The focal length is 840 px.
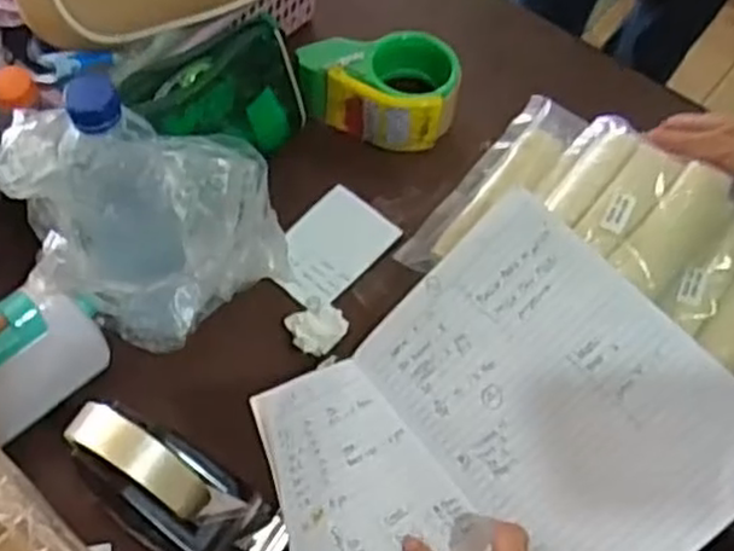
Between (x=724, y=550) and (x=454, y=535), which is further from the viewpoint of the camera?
(x=724, y=550)

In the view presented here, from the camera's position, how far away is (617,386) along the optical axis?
55.5cm

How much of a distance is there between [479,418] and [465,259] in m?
0.110

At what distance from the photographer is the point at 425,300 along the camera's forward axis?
605 mm

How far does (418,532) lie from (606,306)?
0.193 metres

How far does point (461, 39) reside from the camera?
2.757ft

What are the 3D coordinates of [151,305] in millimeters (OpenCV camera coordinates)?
(-156, 21, 600)

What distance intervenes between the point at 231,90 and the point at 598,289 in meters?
0.327

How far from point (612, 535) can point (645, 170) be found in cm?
27.0

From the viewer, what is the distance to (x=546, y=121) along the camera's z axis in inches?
27.66

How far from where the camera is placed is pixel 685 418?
1.759 ft

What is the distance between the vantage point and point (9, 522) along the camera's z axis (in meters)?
0.478

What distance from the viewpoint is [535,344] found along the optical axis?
0.580m

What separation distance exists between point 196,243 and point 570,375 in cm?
26.4

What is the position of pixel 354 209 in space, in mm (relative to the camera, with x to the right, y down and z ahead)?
(-11, -55, 702)

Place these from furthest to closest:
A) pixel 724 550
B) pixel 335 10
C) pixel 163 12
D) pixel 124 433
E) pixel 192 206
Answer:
pixel 724 550, pixel 335 10, pixel 163 12, pixel 192 206, pixel 124 433

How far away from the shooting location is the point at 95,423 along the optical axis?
0.497 meters

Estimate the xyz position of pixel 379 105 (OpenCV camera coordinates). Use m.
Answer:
(0.010, -0.142, 0.711)

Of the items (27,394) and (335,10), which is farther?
(335,10)

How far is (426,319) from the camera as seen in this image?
1.978 ft

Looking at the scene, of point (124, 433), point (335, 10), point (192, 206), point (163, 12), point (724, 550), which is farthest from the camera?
point (724, 550)

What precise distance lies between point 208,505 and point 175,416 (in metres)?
0.149

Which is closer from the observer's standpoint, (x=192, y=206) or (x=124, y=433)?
(x=124, y=433)
